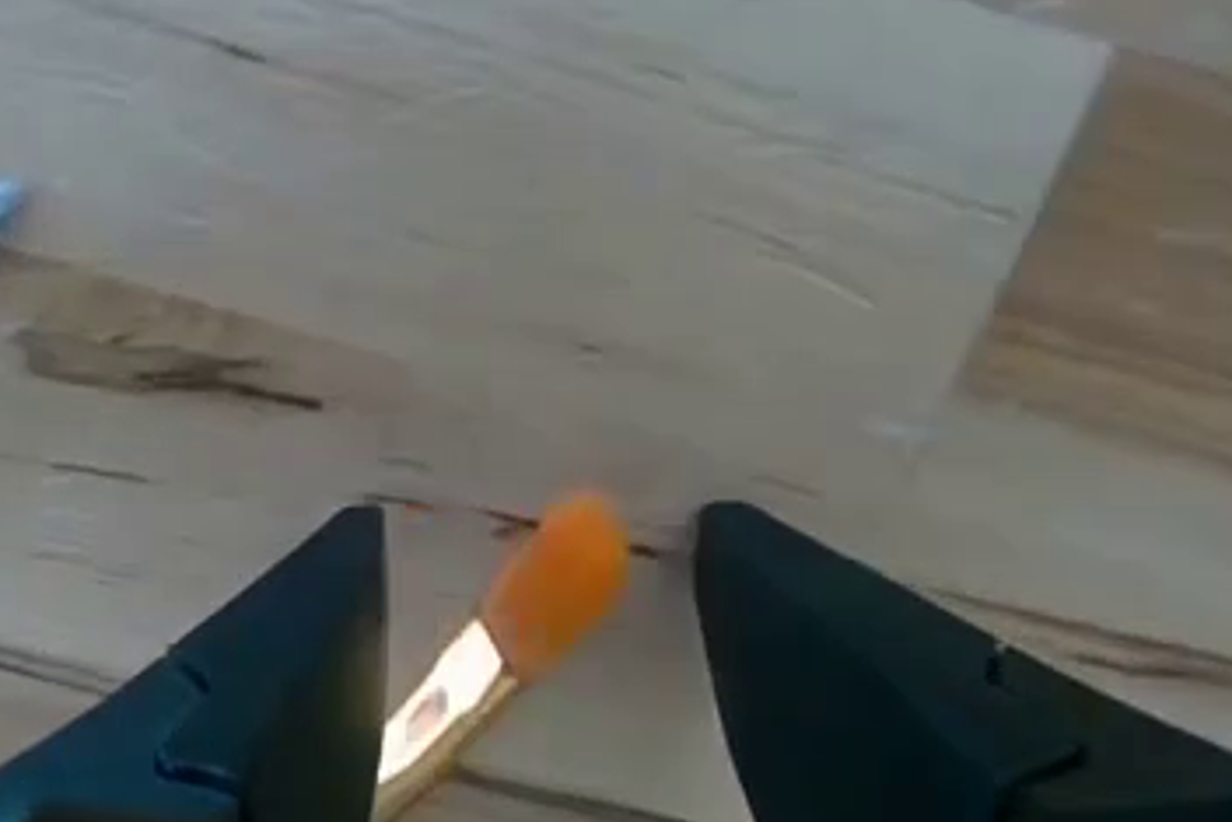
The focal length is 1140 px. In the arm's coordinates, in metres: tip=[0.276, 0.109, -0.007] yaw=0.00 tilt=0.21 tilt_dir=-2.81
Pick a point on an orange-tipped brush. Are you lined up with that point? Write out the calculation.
Orange-tipped brush: pixel (554, 592)
Spot straight below the gripper: (567, 530)
Error right in the picture: about 0.000 m
Error up in the picture: about -0.007 m
Picture right, in the arm's axes = (cos(yaw), sin(yaw)) = (cos(0.00), sin(0.00)) = (1.000, 0.000)
Picture up, in the arm's axes = (-sin(yaw), cos(yaw)) = (0.000, 1.000)
Move = error right * picture right + error up * picture up = 0.000 * (1.000, 0.000) + (-0.007) * (0.000, 1.000) = (0.000, -0.007) m
Target = tip + move = (0.276, 0.109) + (0.000, -0.007) = (0.276, 0.102) m
Distance to move = sqrt(0.000^2 + (-0.007)^2) = 0.007 m
Lined up (within 0.02 m)? 0.007 < 0.02, so yes
